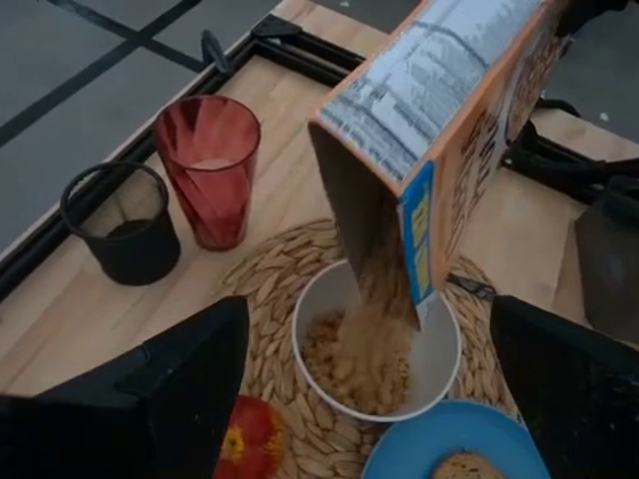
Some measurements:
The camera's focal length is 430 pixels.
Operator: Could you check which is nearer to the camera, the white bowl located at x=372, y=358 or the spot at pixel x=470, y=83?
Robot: The nearer one is the spot at pixel x=470, y=83.
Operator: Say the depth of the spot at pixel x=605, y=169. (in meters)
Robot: It's about 0.561 m away.
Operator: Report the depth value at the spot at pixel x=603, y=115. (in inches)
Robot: Roughly 82.2 in.
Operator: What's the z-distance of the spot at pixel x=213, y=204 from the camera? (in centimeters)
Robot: The depth is 40.5 cm.
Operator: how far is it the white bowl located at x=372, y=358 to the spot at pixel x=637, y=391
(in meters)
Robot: That's roughly 0.320 m.
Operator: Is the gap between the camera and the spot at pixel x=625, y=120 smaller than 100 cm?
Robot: No.
